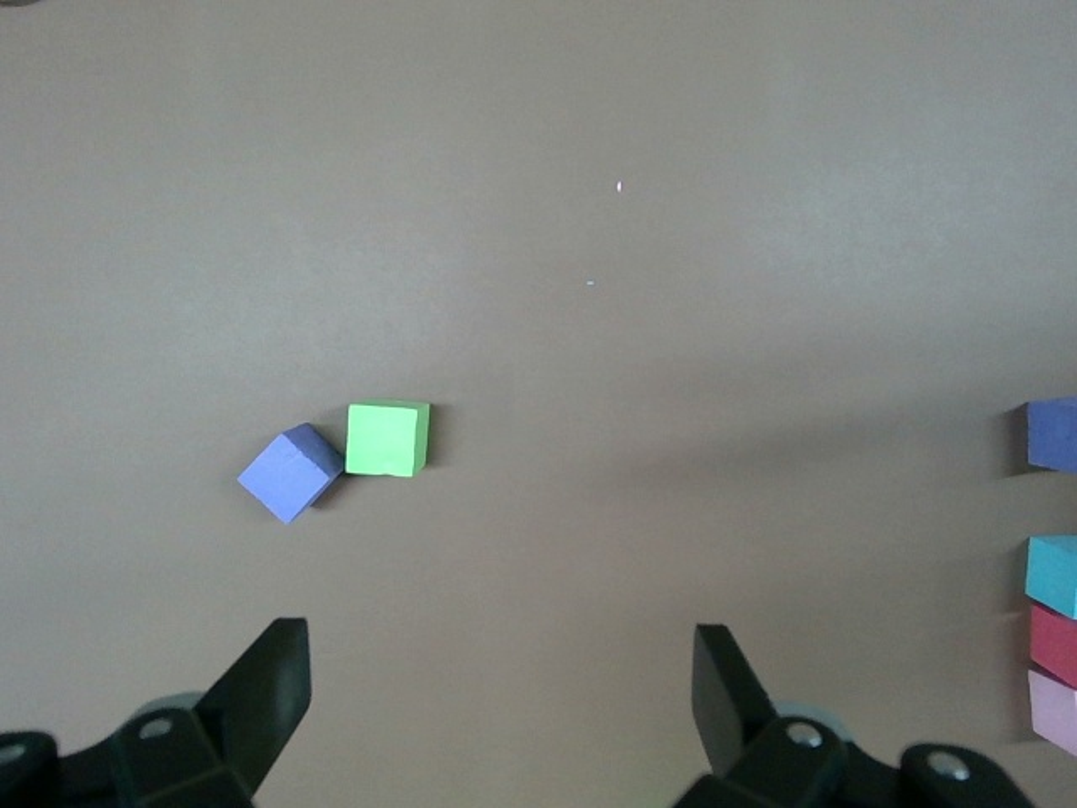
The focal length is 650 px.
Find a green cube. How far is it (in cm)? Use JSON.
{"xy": [387, 430], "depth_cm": 56.8}
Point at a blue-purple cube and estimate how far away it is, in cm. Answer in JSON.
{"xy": [297, 467], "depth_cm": 57.1}
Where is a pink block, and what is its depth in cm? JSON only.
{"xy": [1052, 630], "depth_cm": 63.6}
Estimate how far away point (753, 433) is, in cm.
63.1
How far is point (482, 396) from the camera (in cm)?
62.5
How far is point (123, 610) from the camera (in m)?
0.646
